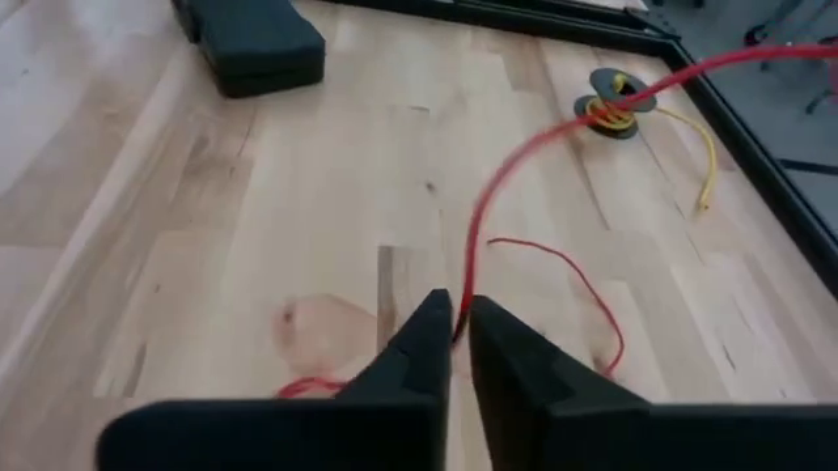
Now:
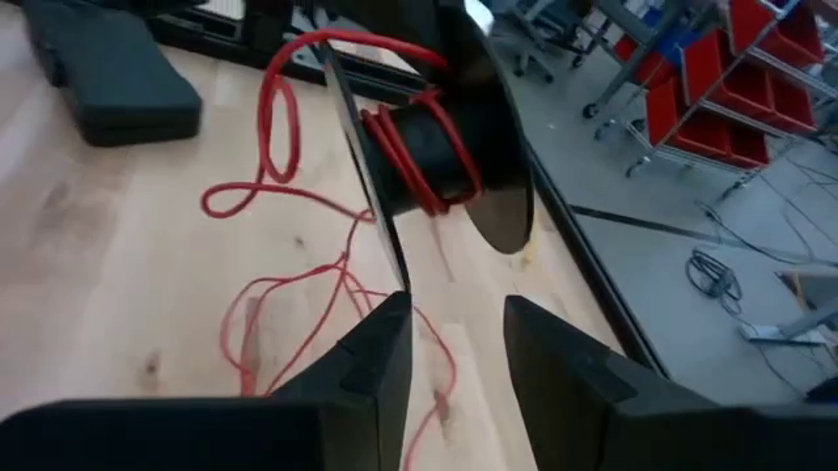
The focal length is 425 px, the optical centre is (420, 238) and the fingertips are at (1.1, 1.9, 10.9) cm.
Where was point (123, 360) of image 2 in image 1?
[263, 307]
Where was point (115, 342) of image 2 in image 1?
[255, 289]
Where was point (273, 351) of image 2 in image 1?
[407, 302]
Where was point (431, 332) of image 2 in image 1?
[588, 291]
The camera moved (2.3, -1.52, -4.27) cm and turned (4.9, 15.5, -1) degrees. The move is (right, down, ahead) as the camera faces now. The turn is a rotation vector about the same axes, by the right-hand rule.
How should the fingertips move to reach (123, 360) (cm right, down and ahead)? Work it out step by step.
Same point in image 1: (263, 307)
Lens distortion: small, but the shift is too small to rely on once the turn is undone
Depth ~ 24.5 cm
Right of the camera ~ -17.3 cm
Down from the camera ~ 7.1 cm
Offset = (right, down, depth) - fingertips = (-17.3, 7.1, 24.5) - (1.1, 1.9, 10.9) = (-18.4, 5.2, 13.6) cm
Would closing now pinch that exact spot? no
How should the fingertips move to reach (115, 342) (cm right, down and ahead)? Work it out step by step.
Same point in image 1: (255, 289)
Lens distortion: small, but the shift is too small to rely on once the turn is undone
Depth ~ 25.0 cm
Right of the camera ~ -18.2 cm
Down from the camera ~ 6.2 cm
Offset = (right, down, depth) - fingertips = (-18.2, 6.2, 25.0) - (1.1, 1.9, 10.9) = (-19.3, 4.3, 14.1) cm
Would closing now pinch that exact spot? no
